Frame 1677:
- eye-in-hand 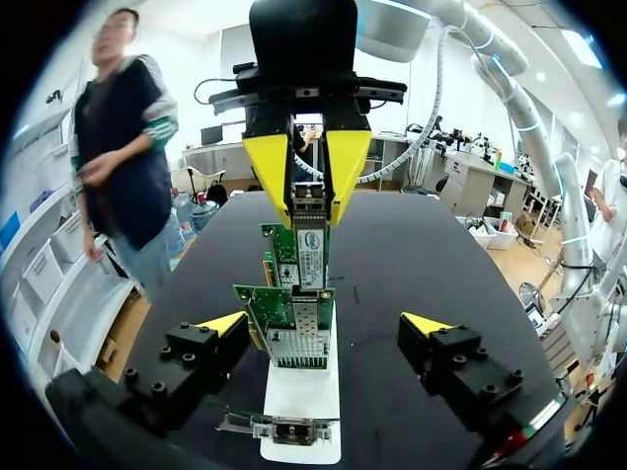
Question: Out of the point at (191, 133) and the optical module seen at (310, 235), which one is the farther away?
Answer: the point at (191, 133)

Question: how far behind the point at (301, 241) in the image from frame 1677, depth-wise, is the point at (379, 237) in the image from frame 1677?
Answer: about 32.3 cm

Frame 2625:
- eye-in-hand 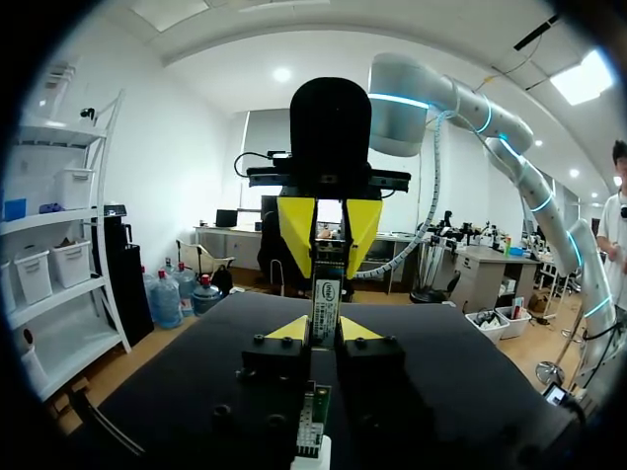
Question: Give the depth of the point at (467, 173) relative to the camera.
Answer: about 241.4 cm

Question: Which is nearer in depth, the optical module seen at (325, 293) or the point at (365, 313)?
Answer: the optical module seen at (325, 293)

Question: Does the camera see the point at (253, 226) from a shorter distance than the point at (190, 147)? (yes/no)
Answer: no

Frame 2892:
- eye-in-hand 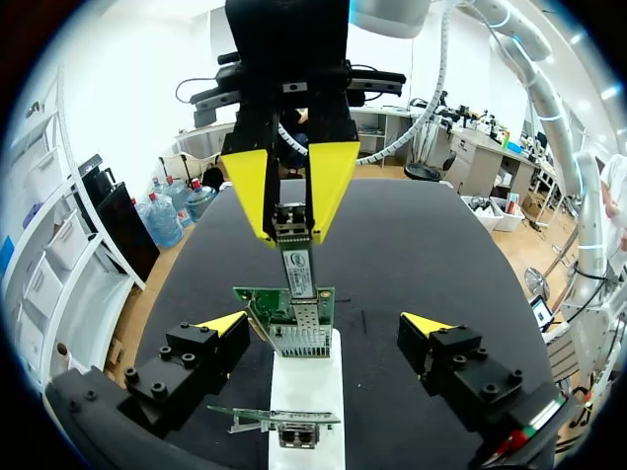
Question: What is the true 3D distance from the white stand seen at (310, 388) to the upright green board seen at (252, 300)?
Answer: about 13.9 cm

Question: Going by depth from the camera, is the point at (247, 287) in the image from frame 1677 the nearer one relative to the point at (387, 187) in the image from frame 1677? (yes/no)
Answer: yes

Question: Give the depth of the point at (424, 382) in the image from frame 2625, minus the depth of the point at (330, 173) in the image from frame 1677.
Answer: 13.3 cm

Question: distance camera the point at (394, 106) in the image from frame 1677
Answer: about 232.3 cm

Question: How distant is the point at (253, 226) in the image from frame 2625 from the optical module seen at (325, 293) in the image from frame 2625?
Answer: about 281.0 cm

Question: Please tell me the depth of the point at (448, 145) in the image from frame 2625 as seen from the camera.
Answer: about 241.5 cm

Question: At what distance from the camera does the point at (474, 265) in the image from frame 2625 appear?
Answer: about 139.8 cm

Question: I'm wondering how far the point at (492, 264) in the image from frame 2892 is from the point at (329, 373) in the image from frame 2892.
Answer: about 36.3 cm

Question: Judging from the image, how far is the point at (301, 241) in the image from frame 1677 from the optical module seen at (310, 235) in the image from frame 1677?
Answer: about 0.6 cm

